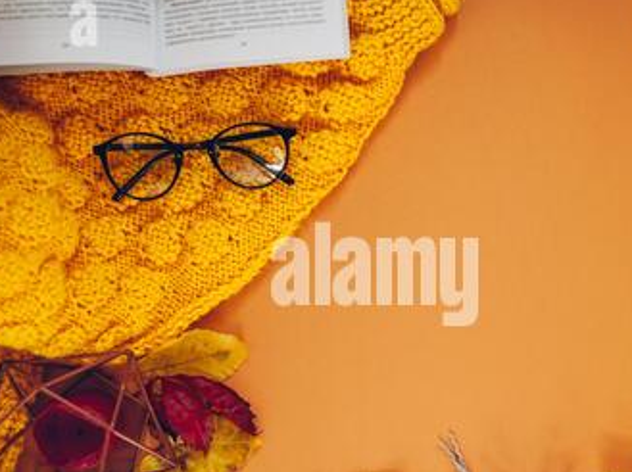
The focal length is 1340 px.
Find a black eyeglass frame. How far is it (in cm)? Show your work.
Location: (189, 146)
Edge pixels: (102, 164), (289, 148)
Size in pixels = √((289 - 102)² + (164 - 148)²) = 188 px
Real size ≈ 13.5 cm
Depth = focal length · real size / size in pixels = 1340 · 13.5 / 188 = 96.2 cm
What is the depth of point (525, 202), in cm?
100.3
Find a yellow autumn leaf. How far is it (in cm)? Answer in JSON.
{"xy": [206, 465], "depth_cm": 97.8}
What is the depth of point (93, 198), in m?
0.964
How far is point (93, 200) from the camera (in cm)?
96.4
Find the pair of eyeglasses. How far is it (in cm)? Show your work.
Location: (166, 160)
Edge pixels: (102, 165), (289, 150)
Size in pixels = √((289 - 102)² + (165 - 150)²) = 188 px
Real size ≈ 13.6 cm
Depth = focal length · real size / size in pixels = 1340 · 13.6 / 188 = 96.9 cm
